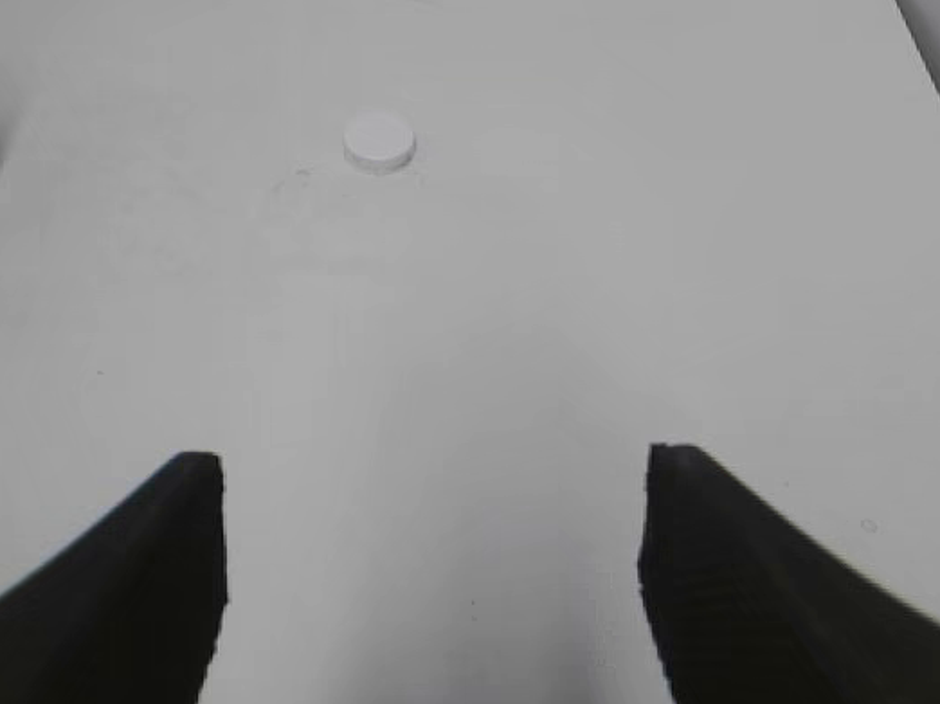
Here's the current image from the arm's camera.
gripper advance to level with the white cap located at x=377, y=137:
0.367 m
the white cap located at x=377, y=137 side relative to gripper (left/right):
left
